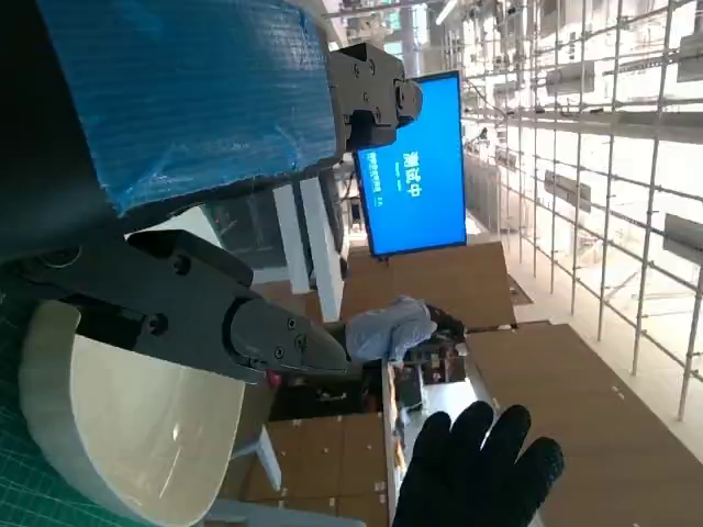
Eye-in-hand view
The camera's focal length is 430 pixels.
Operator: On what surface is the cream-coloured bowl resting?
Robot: The bowl is resting on a green surface marked with grid lines.
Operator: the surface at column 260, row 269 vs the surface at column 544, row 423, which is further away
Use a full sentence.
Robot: Between the surface at column 544, row 423 and the surface at column 260, row 269, the one that lies farther from the camera is the surface at column 544, row 423.
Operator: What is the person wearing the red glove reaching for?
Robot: The glove visible in the photo is black, not red, and it is not clear what it is reaching for.
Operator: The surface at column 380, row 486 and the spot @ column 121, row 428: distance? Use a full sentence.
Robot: distance from the surface at column 380, row 486 to the spot @ column 121, row 428 is roughly 220 cm
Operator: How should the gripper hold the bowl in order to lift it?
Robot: Gently, by its rim.
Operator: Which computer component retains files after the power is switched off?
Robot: The storage drive.
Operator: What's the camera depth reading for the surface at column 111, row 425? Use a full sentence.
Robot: In camera coordinates, the surface at column 111, row 425 has a depth of 31 cm.
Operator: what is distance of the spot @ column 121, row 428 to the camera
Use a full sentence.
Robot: Relative to the camera, the spot @ column 121, row 428 sits at a depth of 32 cm.
